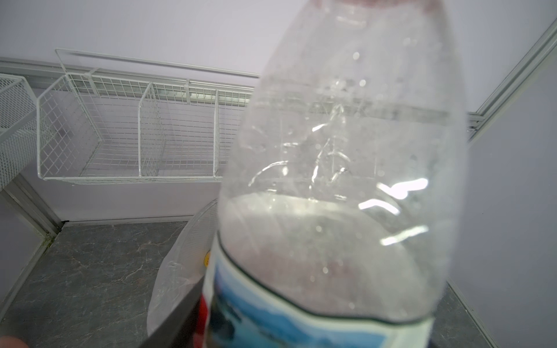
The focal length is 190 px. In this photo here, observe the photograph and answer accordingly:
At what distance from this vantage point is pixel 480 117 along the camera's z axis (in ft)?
1.885

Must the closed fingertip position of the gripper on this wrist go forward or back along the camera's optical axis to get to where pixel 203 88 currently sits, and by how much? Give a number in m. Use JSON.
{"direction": "forward", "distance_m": 0.279}

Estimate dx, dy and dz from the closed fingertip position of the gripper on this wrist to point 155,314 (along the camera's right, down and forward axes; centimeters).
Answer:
(-13.8, 9.6, 12.0)

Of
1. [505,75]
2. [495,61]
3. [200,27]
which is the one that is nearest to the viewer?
[200,27]

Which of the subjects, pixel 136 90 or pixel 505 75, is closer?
pixel 136 90

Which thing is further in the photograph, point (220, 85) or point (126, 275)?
point (126, 275)

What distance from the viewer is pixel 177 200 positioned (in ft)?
1.886

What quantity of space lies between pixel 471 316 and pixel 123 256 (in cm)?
98.2

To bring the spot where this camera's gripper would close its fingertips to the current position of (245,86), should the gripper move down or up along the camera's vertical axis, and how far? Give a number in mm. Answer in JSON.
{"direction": "up", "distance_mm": 213}

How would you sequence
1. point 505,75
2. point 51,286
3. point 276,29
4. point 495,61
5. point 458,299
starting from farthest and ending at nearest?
point 458,299 > point 505,75 > point 495,61 > point 51,286 > point 276,29

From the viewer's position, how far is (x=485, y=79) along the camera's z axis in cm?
51.5

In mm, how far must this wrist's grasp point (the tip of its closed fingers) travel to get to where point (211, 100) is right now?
383

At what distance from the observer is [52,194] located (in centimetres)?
48.9

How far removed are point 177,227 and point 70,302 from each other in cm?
24.1

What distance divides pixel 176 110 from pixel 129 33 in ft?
0.440

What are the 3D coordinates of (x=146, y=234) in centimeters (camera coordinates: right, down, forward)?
(-38.0, 16.8, 55.1)

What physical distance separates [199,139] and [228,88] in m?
0.147

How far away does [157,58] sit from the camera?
34.9cm

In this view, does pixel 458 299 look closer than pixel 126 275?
No

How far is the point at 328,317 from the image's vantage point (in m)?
0.065

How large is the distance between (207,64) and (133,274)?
0.492 meters

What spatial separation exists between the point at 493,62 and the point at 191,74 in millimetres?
714

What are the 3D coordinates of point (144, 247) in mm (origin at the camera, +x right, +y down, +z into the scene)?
(-371, 192, 527)

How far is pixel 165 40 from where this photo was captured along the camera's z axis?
33.5 cm

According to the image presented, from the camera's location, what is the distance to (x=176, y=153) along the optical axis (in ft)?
1.593

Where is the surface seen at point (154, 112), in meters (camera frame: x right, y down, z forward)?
(-0.261, -0.111, 0.400)

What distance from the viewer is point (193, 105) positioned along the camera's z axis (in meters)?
0.418
